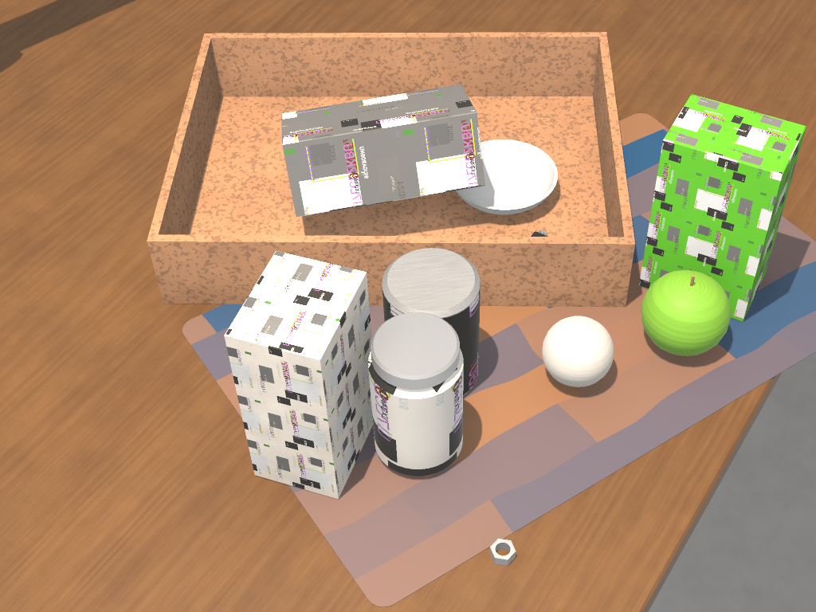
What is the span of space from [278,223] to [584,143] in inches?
12.26

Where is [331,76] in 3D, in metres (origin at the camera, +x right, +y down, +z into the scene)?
(-0.079, -0.234, 1.188)

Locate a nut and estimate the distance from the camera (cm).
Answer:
(503,545), 83.6 cm

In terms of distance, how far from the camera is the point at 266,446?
853 millimetres

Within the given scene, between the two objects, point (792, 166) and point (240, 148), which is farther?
point (240, 148)

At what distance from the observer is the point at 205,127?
3.739 ft

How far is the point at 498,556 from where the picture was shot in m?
0.83

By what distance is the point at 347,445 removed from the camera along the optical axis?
0.86 metres

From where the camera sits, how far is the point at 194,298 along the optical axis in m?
1.01

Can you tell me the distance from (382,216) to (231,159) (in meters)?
0.17

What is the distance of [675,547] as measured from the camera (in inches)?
32.93

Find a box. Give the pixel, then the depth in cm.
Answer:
(382, 150), 99.3 cm

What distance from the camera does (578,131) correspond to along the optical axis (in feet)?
3.79

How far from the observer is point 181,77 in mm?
1242

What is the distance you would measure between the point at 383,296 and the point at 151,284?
26.3 centimetres

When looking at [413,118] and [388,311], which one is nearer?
[388,311]

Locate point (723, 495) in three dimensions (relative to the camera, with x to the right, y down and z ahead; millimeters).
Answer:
(450, 270, 1658)

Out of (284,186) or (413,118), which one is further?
(284,186)

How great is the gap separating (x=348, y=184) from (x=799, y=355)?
0.40 m
